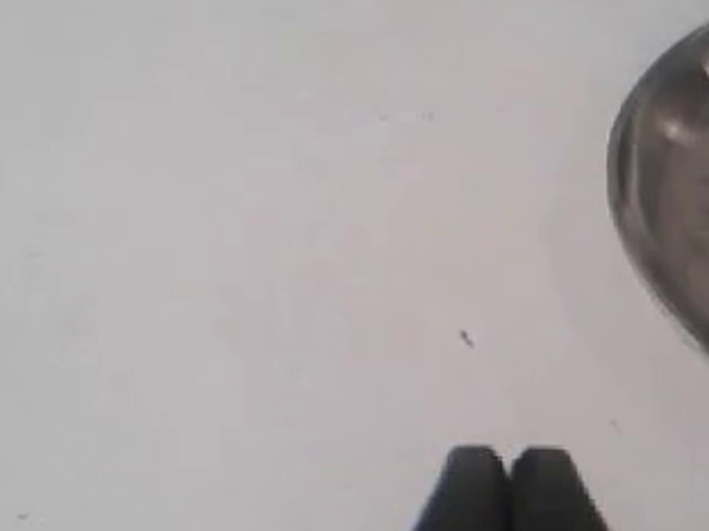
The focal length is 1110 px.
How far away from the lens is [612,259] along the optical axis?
30.0 cm

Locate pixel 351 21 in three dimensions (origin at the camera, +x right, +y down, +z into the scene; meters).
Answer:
(-0.001, -0.093, 0.427)

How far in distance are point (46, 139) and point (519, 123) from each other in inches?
6.25

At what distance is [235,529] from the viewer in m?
0.25

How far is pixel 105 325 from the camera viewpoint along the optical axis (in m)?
0.31

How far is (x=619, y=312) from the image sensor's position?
11.19 inches

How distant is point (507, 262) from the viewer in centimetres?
30.5

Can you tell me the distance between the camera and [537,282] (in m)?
0.30

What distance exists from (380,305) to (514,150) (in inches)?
3.05

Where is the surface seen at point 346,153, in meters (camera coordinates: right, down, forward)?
(-0.002, -0.036, 0.359)

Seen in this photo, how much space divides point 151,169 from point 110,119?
3.9 cm

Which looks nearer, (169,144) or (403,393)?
(403,393)

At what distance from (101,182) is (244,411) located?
12.0cm

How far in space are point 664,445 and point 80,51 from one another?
0.28 metres

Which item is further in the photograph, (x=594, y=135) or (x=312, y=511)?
(x=594, y=135)

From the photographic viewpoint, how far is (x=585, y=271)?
298mm

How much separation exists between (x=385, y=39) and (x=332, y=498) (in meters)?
0.21

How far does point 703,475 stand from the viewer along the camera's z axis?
242 mm

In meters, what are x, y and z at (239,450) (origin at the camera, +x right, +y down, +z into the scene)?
(-0.026, 0.043, 0.269)

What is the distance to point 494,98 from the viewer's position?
0.37 metres
